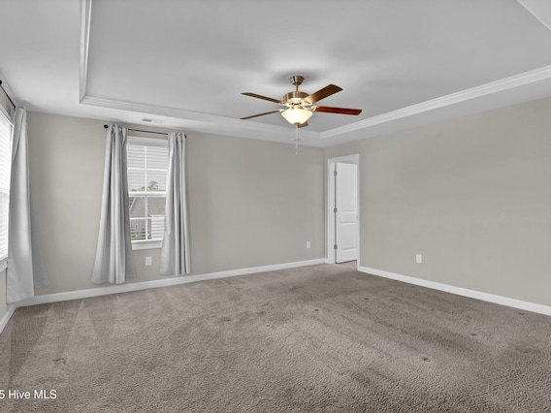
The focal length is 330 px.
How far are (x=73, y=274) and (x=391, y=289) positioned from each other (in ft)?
14.0

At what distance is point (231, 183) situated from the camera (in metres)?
5.59

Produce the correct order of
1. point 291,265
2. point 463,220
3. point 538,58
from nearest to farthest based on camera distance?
point 538,58 < point 463,220 < point 291,265

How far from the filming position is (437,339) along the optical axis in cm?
298

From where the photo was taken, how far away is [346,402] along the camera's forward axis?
6.81ft

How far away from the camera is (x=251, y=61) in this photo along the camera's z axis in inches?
117

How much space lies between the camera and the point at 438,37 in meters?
2.52

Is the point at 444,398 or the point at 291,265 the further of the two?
the point at 291,265

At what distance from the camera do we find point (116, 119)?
4509mm

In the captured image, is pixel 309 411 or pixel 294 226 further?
pixel 294 226

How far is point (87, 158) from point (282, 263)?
11.6 ft

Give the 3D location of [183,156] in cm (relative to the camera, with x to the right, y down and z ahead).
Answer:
(-136, -74, 501)

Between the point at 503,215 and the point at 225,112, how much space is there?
3.76m

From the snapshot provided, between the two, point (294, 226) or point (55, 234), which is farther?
point (294, 226)

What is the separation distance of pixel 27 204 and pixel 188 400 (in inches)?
118

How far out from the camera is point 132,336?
10.3ft

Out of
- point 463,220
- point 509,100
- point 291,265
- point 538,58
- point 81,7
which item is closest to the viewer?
point 81,7

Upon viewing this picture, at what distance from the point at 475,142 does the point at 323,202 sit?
120 inches

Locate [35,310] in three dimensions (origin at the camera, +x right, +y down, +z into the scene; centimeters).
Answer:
(-276, 120, 389)

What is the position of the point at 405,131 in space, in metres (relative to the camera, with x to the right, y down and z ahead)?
(2.00, -1.16, 5.12)

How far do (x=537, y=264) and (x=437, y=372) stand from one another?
7.43 ft

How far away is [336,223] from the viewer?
6.60 metres

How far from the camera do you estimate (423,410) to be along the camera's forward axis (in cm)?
199
